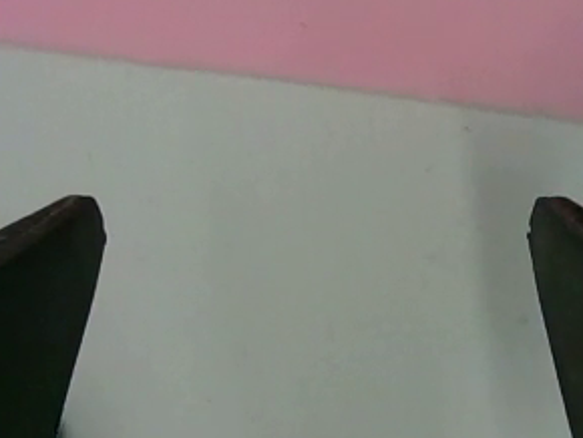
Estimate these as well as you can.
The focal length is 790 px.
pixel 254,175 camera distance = 36.2 centimeters
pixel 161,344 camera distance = 43.2 centimeters
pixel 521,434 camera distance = 35.1 centimeters
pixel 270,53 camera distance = 33.3 centimeters
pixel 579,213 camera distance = 12.7 centimeters
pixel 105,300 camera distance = 44.0 centimeters
